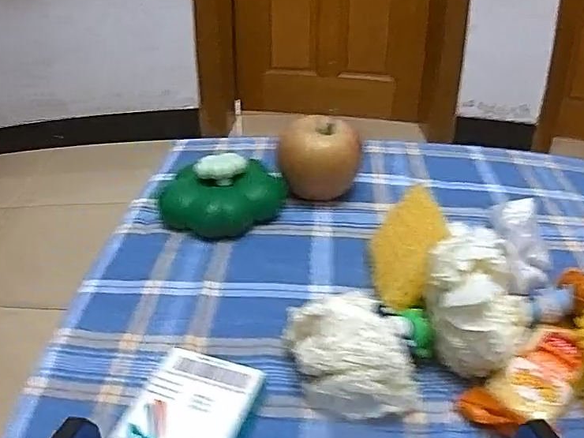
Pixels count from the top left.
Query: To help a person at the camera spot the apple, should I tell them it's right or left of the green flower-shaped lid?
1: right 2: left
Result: 1
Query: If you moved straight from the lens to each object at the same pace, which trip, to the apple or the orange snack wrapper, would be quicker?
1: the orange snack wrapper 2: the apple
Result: 1
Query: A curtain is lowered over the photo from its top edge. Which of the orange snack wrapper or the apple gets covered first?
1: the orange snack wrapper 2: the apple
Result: 2
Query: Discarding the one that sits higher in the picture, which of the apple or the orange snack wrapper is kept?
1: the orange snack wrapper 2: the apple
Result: 1
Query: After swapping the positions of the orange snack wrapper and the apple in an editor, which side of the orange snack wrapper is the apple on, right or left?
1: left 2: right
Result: 2
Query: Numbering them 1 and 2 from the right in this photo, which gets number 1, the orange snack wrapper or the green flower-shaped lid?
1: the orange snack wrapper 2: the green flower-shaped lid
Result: 1
